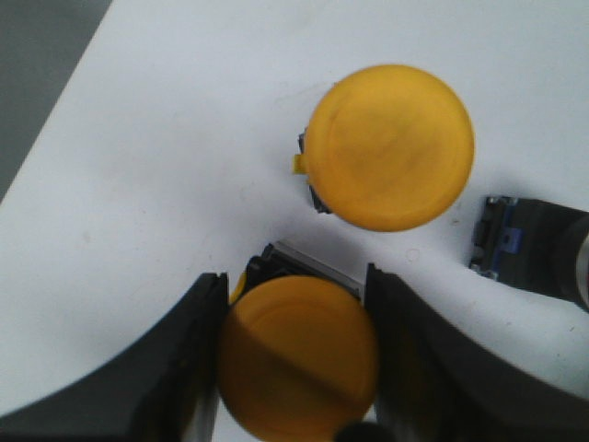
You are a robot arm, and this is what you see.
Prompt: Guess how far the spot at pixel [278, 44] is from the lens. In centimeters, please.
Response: It's 17.5 centimeters away.

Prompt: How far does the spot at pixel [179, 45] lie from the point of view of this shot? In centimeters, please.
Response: 17.5 centimeters, roughly.

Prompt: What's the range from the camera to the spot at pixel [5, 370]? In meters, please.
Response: About 0.177 meters.

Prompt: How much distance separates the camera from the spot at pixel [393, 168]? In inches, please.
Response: It's about 3.9 inches away.

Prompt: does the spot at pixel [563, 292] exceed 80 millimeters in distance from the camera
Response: yes

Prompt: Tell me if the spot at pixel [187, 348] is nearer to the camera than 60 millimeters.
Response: no

